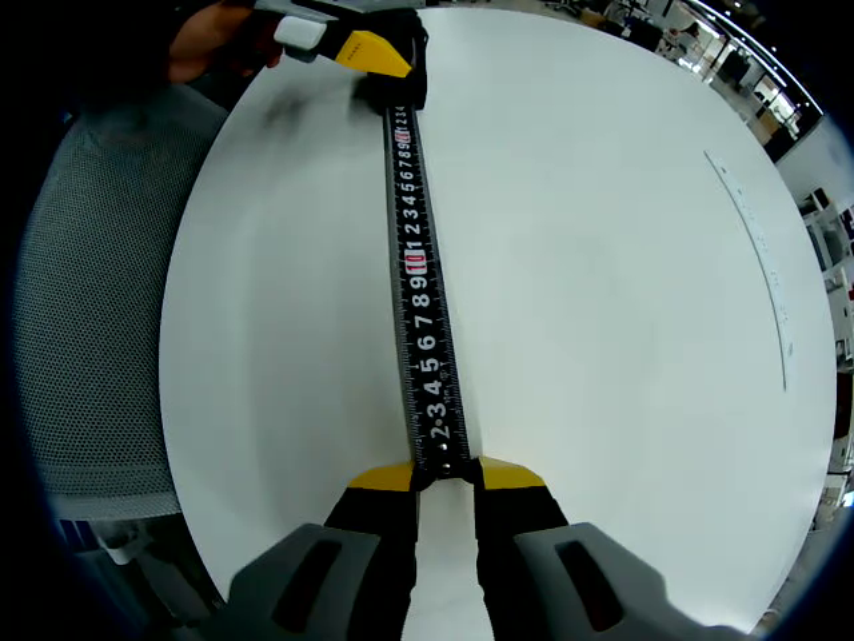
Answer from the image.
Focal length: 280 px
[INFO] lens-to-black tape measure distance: 121 mm
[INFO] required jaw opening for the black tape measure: 22 mm
